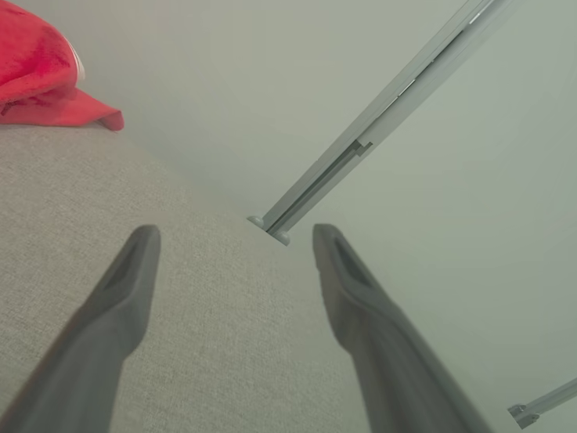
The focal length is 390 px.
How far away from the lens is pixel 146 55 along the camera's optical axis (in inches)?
24.38

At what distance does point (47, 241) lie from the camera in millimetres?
230

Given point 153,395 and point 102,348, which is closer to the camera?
point 102,348

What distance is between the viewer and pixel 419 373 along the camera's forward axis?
6.7cm

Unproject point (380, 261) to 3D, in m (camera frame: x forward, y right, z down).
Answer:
(0.899, 0.200, 0.098)

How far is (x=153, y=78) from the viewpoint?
64.1cm

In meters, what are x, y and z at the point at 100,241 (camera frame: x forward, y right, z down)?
(0.263, -0.132, 0.019)

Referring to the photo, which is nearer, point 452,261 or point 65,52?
point 65,52

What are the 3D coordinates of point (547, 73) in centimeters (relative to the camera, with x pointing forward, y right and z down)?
(70.7, 45.4, -25.1)

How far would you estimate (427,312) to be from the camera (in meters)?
0.984

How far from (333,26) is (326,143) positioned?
20.9 cm

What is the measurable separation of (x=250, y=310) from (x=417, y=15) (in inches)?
22.13

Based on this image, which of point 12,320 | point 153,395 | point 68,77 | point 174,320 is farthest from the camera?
point 68,77

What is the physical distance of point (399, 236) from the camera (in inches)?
34.19

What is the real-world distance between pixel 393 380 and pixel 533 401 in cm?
136.5

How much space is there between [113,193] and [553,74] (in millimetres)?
763

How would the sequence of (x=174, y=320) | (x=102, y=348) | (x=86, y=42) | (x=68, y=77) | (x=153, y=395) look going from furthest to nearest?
(x=86, y=42) > (x=68, y=77) > (x=174, y=320) > (x=153, y=395) > (x=102, y=348)

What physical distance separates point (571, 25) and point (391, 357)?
824 millimetres

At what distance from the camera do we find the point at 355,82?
2.241ft

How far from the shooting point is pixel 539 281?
3.110ft

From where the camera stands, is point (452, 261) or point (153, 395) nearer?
point (153, 395)

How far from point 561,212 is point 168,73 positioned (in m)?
0.831

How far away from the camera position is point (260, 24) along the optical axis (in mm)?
614
